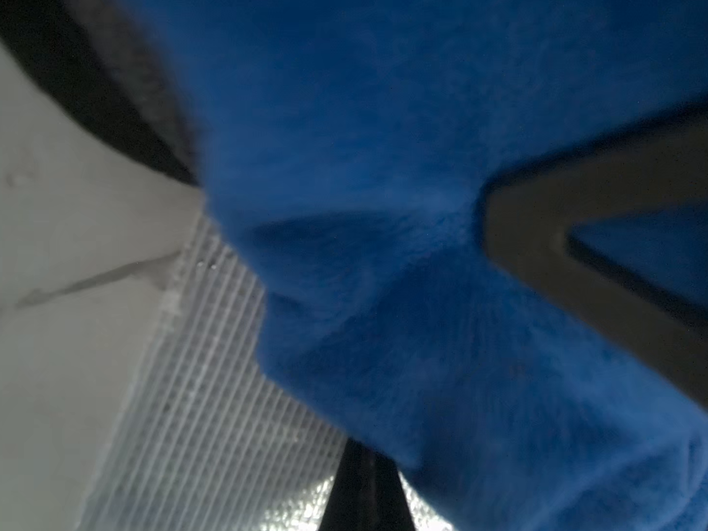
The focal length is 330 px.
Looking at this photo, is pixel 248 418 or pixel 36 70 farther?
pixel 248 418

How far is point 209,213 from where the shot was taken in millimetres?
68

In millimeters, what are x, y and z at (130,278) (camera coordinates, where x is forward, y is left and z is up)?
(71, 46, -2)

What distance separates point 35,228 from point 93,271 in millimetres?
11

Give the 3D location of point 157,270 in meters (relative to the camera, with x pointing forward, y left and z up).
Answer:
(0.072, 0.041, -0.001)

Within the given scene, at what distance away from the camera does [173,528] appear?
3.34 inches

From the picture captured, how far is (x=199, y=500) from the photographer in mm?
85

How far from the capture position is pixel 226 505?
88 mm

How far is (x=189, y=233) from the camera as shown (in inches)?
2.84

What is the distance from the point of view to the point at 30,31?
0.059 meters

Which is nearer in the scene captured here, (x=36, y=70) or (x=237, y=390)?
(x=36, y=70)

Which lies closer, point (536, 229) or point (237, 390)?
point (536, 229)

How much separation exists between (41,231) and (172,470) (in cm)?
5.7

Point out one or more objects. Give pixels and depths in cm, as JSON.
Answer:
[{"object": "bag", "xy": [213, 406], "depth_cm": 8.2}]

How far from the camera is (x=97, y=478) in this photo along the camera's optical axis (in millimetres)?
77

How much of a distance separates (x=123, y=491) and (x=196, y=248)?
0.057m

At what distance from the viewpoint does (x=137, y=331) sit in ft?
0.241

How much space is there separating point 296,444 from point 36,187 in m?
0.077
